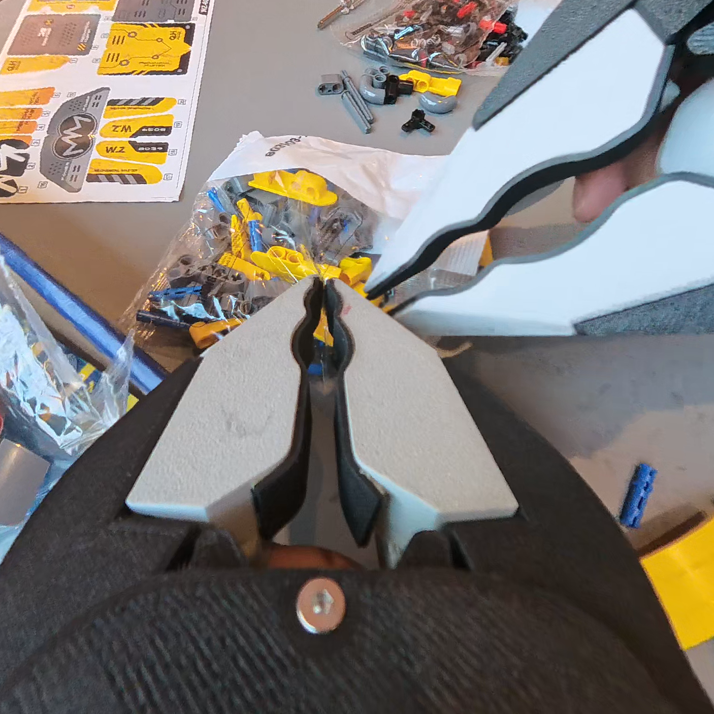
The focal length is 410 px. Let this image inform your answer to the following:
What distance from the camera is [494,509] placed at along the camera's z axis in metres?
0.07

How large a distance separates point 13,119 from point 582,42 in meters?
0.28

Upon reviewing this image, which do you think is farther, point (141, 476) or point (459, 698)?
point (141, 476)

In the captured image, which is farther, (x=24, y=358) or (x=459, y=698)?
(x=24, y=358)

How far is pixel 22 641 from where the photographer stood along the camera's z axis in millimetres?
50

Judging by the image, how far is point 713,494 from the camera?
17.2cm

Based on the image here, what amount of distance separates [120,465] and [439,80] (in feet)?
0.86

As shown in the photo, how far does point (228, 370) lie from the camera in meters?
0.09

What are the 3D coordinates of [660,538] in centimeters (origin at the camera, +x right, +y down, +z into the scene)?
(10.9, 6.4, 16.5)

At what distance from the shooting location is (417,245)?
0.422 ft

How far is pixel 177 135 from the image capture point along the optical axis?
0.693 feet

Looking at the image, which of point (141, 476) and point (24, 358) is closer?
point (141, 476)

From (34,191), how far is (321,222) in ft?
0.52

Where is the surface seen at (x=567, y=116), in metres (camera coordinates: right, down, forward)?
(0.053, -0.061, 0.103)

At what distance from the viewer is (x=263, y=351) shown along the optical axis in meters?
0.10

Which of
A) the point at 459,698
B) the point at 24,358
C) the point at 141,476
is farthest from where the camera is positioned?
the point at 24,358

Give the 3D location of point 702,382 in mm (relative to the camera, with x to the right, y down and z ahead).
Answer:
(144, 9, 187)

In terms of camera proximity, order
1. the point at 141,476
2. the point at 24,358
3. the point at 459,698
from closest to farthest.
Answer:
the point at 459,698 → the point at 141,476 → the point at 24,358

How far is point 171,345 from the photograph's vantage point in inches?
6.69

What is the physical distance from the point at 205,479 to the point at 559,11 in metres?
0.14

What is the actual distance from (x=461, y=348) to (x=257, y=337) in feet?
0.35

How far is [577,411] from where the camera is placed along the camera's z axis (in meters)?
0.18

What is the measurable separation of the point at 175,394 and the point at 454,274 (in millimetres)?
133
